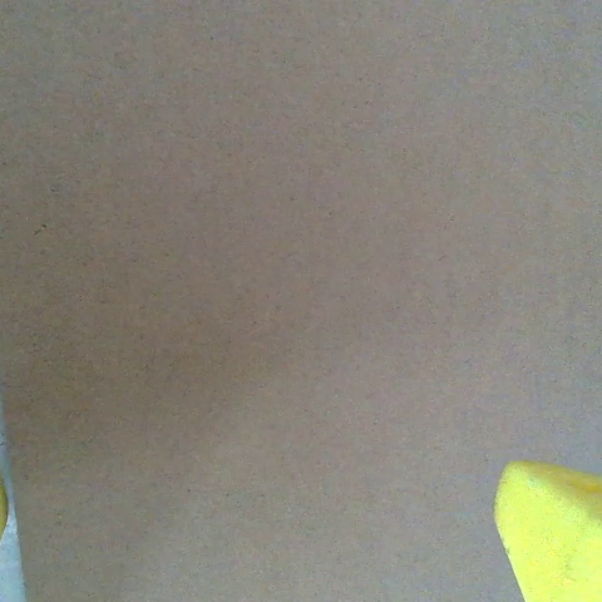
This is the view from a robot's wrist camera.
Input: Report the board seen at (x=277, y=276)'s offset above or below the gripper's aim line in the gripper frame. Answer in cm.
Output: up 3.0 cm
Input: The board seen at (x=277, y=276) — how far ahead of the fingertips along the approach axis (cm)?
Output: 3.1 cm
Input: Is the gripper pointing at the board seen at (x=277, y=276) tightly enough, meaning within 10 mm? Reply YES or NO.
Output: NO
